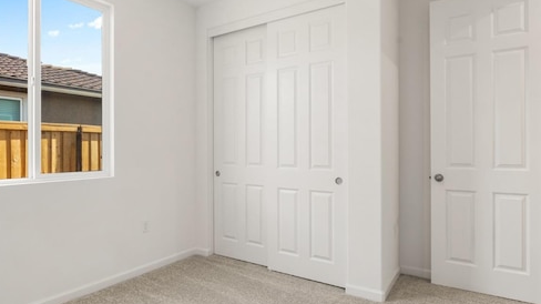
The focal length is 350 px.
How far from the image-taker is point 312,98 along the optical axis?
3.12m

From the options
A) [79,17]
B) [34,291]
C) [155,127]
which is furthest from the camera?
[155,127]

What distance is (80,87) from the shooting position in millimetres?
2801

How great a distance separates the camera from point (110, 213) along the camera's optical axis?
9.40 ft

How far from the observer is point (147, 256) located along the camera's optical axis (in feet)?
10.5

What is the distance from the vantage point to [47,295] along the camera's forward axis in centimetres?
239

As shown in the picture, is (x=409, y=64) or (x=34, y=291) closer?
(x=34, y=291)

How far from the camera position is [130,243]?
302 cm

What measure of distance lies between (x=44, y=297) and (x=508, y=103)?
3.74 meters

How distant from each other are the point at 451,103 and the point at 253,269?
226 centimetres

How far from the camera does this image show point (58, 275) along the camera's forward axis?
2.47 meters

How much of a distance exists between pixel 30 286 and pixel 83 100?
4.83 feet

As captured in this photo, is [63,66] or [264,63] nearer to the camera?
[63,66]

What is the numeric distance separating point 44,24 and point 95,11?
469 millimetres

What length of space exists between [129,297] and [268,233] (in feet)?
4.46

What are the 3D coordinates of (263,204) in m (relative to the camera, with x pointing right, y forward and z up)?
(-0.08, 3.44, -0.52)

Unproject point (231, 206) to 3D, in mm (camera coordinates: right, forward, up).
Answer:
(-423, 3666, -580)

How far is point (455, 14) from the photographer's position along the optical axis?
3.05 m

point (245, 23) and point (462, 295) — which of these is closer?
point (462, 295)

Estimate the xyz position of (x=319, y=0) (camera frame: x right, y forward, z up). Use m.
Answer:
(0.40, 3.02, 1.26)

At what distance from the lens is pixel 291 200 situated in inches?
128

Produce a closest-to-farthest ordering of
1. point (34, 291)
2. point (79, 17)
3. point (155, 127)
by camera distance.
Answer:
point (34, 291) < point (79, 17) < point (155, 127)

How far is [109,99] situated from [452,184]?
2.98m
